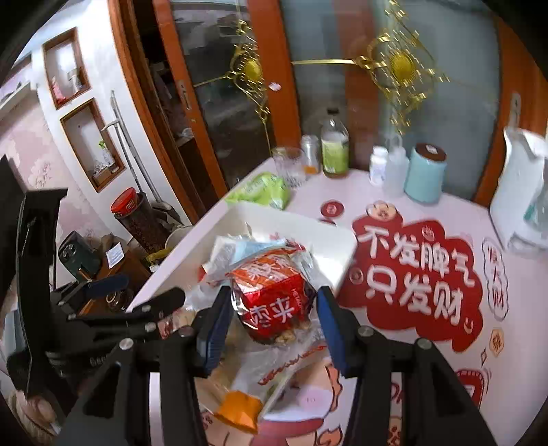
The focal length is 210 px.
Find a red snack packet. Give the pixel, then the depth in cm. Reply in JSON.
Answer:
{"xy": [274, 295], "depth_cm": 10.4}

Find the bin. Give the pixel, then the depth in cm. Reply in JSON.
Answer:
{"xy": [308, 220], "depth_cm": 34.2}

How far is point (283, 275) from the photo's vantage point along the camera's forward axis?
108 mm

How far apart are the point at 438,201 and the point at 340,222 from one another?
30.9cm

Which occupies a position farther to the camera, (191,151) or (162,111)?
(191,151)

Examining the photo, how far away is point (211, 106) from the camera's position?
0.70m

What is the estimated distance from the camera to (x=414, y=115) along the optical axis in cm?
39.1

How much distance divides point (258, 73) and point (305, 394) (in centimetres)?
81.1

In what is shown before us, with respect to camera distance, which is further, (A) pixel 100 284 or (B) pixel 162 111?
(B) pixel 162 111

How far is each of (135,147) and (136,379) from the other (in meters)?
1.48

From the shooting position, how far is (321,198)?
0.51 m

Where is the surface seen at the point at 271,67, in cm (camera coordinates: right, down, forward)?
(-0.8, -48.3, 45.5)

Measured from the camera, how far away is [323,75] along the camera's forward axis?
437 mm

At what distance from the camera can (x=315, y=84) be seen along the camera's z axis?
0.47 meters

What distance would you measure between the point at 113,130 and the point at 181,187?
0.66m

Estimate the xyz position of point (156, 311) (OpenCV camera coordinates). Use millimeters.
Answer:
(-83, 52, 123)

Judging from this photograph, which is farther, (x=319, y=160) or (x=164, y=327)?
(x=319, y=160)

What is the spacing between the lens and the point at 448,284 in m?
0.29

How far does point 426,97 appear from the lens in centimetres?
33.5
